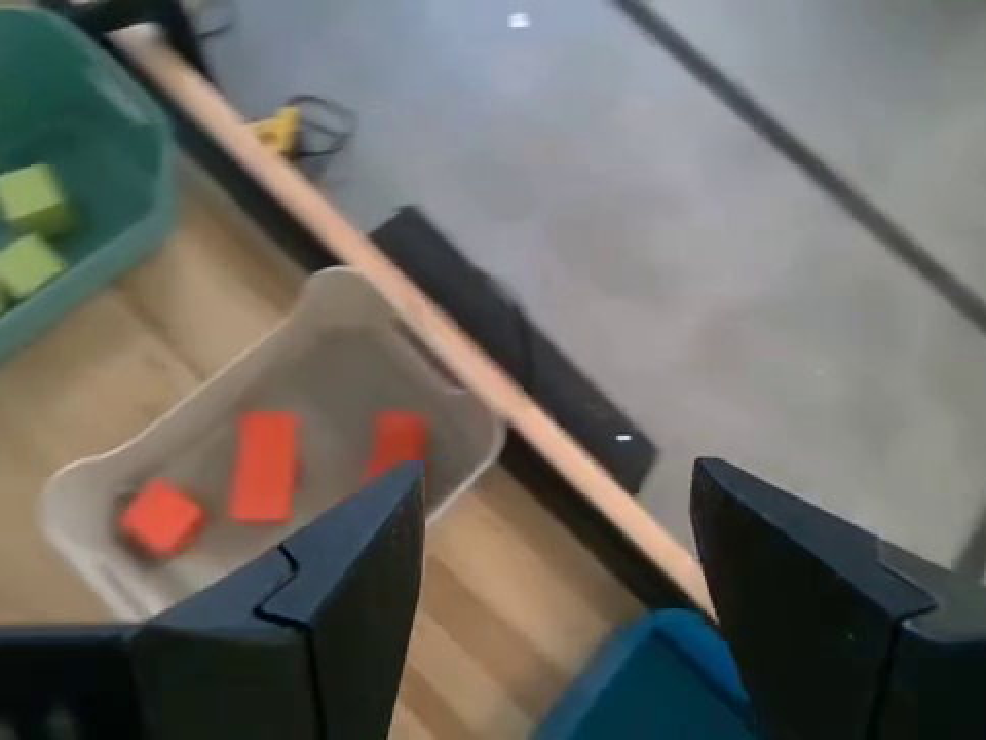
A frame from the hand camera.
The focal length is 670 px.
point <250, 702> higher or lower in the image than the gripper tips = lower
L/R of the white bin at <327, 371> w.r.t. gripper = left
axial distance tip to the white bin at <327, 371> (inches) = 11.9
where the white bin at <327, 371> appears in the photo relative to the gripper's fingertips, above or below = above
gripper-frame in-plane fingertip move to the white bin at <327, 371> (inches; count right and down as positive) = (-4.9, 3.7)
